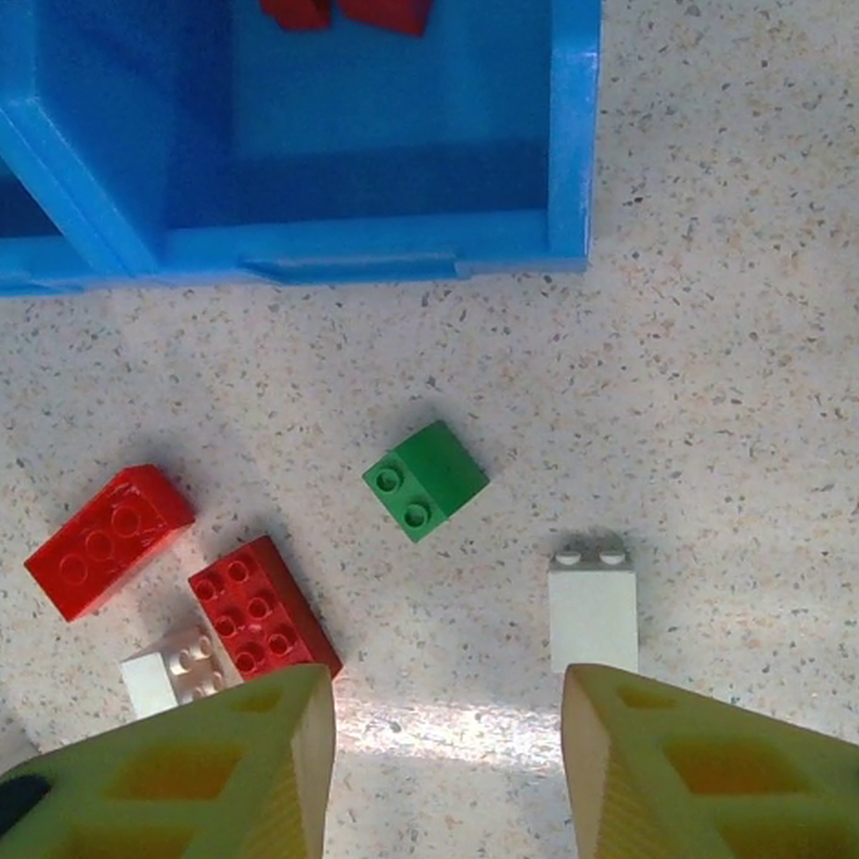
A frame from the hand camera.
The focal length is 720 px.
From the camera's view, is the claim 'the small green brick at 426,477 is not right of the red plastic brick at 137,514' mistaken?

Yes.

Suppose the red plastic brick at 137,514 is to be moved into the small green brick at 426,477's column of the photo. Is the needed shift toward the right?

Yes.

